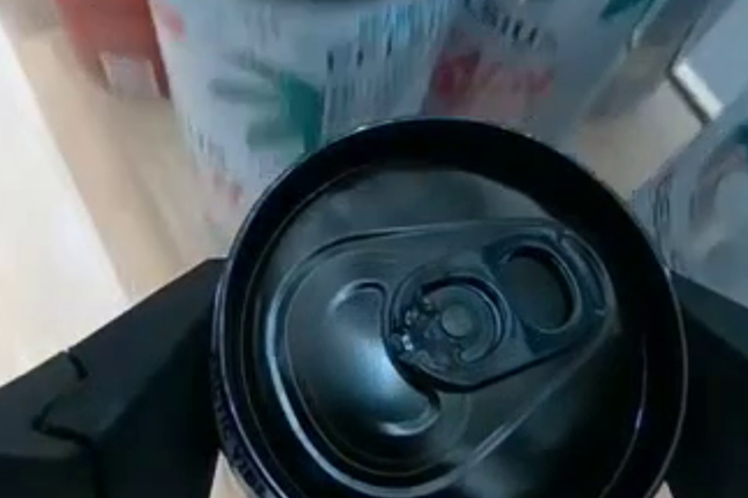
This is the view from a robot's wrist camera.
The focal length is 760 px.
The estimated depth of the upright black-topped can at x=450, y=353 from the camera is 88 mm.
